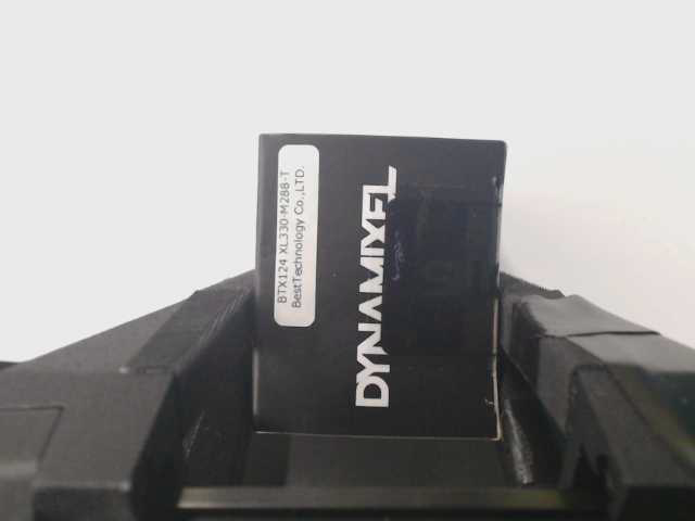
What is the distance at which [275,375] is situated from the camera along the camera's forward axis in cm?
14.5

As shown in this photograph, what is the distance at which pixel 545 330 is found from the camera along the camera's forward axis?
0.11 m

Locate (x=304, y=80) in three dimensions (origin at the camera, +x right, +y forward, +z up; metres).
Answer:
(-0.011, 0.198, 0.053)

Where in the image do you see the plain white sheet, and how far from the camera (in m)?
(129, 163), 0.201 m

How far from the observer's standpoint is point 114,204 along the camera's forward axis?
0.20m

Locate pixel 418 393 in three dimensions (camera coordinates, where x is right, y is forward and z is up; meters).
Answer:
(0.015, 0.143, -0.025)

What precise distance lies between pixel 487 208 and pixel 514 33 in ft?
0.26

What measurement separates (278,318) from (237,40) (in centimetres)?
9.5

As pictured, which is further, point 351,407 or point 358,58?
point 358,58

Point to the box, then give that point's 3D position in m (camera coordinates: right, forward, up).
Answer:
[375, 284], at (0.006, 0.143, -0.003)

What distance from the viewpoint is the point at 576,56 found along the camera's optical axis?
0.633ft

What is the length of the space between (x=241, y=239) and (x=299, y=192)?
0.186 feet

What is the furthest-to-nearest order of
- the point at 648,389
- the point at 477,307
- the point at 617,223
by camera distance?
the point at 617,223 > the point at 477,307 > the point at 648,389

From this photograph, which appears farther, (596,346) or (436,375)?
(436,375)

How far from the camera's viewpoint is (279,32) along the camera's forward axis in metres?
0.20

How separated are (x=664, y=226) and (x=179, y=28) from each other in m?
0.14

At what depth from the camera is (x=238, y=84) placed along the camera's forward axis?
20.0 cm

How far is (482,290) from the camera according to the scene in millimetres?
141

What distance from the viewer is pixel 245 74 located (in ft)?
0.66
